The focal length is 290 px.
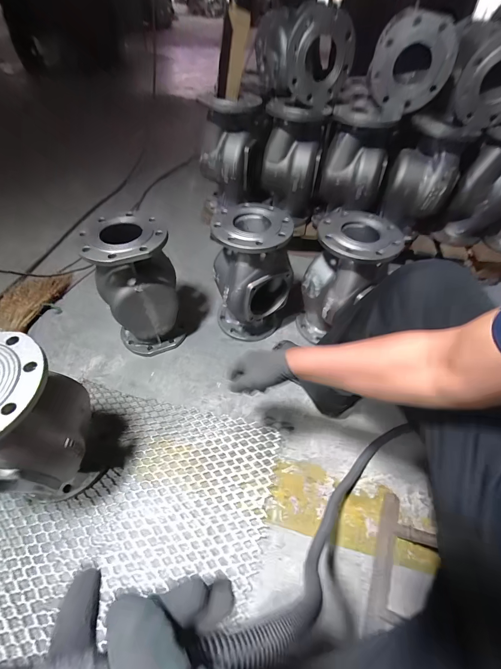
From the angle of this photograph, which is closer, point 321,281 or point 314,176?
point 321,281

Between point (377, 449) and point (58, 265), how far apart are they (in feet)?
4.361

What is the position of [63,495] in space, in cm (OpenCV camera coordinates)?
(-42.3, 36.3, 64.7)

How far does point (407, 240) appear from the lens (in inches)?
44.85

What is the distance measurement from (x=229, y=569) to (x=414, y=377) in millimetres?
540

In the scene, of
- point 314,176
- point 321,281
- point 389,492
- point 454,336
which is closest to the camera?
point 454,336

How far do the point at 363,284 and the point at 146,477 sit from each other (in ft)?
2.356

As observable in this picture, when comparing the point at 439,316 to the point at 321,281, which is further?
the point at 321,281

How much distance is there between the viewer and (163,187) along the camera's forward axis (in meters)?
1.696

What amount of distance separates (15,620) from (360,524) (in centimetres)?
69.6

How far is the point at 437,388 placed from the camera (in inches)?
13.10

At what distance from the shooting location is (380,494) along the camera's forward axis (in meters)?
0.697

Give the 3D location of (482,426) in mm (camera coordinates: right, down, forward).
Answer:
(296, 118, 367)

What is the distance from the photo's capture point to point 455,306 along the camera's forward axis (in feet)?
1.361

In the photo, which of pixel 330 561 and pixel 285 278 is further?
pixel 285 278

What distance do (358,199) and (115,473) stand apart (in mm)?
1150

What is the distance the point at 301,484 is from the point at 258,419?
19.1 cm

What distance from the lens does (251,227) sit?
78.8cm

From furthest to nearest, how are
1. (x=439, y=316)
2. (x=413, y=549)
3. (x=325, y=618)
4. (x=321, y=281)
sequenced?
(x=321, y=281), (x=413, y=549), (x=325, y=618), (x=439, y=316)

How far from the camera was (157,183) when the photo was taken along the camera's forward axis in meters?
1.663

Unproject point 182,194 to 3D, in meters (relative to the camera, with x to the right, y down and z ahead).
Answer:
(-0.422, -0.874, 1.791)

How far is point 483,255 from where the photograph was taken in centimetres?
108.0

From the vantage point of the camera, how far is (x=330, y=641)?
52.5 centimetres
